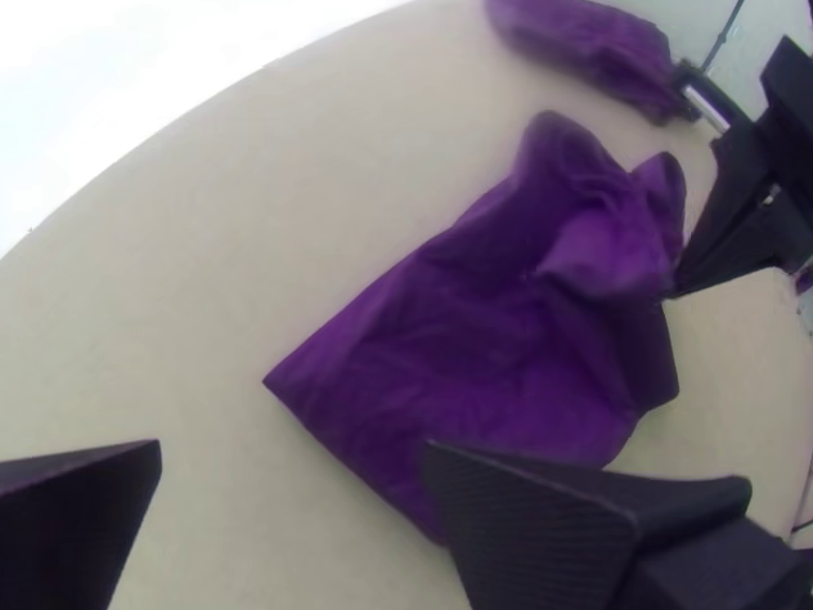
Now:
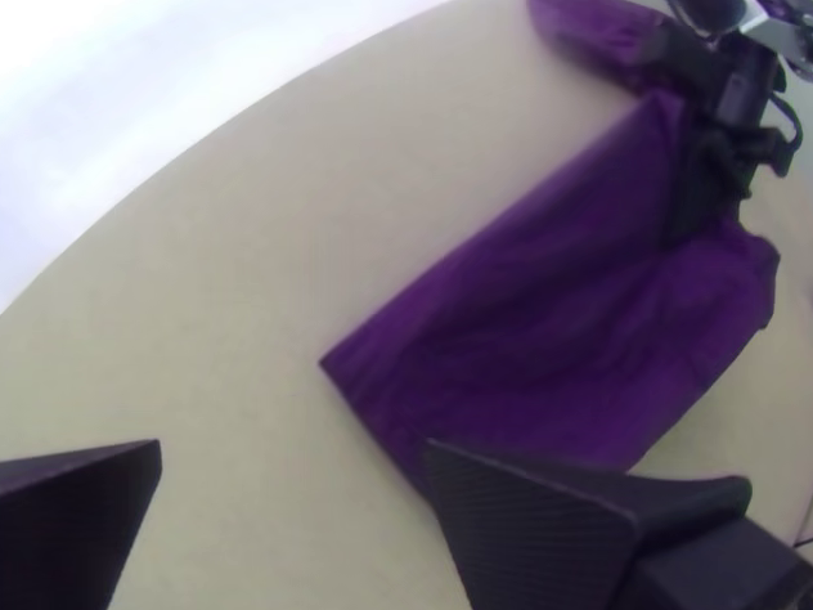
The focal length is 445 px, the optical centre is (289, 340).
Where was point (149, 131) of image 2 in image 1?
[100, 138]
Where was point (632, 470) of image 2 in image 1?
[615, 470]
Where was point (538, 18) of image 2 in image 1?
[495, 15]
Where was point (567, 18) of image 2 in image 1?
[525, 15]
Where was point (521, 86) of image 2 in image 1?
[476, 80]
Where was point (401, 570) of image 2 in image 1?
[365, 585]
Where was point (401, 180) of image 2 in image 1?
[351, 171]
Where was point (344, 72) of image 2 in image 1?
[294, 71]
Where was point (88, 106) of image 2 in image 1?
[38, 110]
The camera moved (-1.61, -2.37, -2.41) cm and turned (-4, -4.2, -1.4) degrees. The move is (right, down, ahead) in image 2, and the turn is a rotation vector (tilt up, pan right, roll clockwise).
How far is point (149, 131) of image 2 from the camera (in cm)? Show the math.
In image 1: (100, 138)
Lens distortion: too large to triangulate
Depth by eye ~ 47.7 cm
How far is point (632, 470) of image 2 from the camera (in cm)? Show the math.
In image 1: (615, 470)
Lens distortion: too large to triangulate
Depth by eye ~ 25.4 cm
